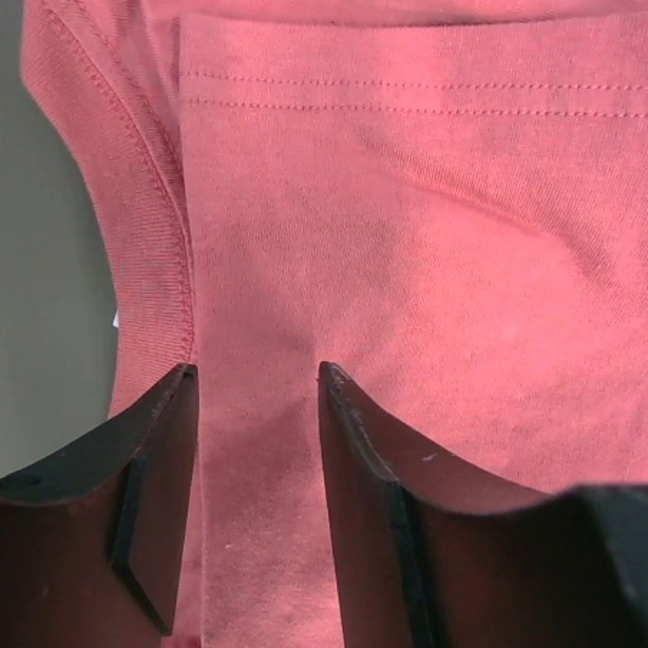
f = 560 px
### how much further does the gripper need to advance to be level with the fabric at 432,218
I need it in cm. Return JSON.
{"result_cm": 3.6}

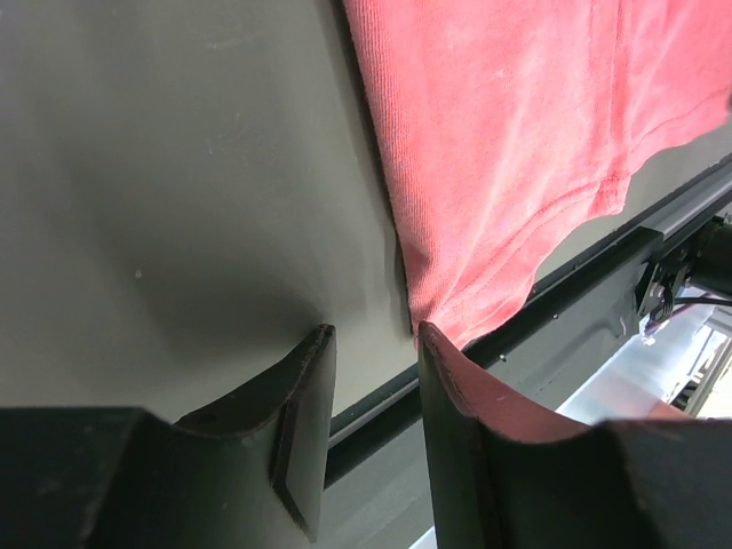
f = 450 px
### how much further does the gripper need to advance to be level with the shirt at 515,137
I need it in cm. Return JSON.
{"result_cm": 5.8}

